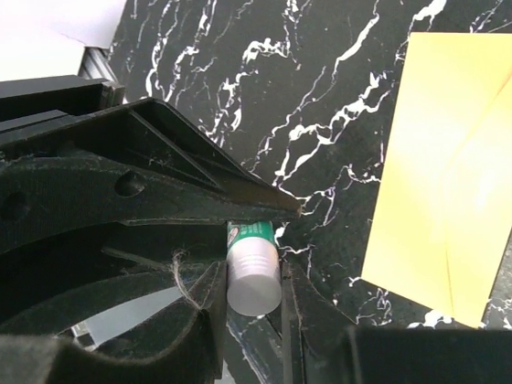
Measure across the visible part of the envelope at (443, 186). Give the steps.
True span ≈ 21.9 cm
Opposite edges: (408, 298), (492, 34)
Apparent span = √((492 − 408)² + (298 − 34)²) = 277 px
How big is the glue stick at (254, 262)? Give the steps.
True span ≈ 3.6 cm
Opposite edges: (254, 224), (254, 315)
Apparent span = 315 − 224 = 91 px
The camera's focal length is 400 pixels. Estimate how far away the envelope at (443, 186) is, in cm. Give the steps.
Depth = focal length × true span ÷ apparent span = 400 × 21.9 ÷ 277 = 31.6 cm
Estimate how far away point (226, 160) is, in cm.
17.1
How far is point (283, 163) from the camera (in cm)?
42.8
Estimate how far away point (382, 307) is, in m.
0.38
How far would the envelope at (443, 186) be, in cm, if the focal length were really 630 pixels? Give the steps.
Depth = focal length × true span ÷ apparent span = 630 × 21.9 ÷ 277 = 49.8 cm
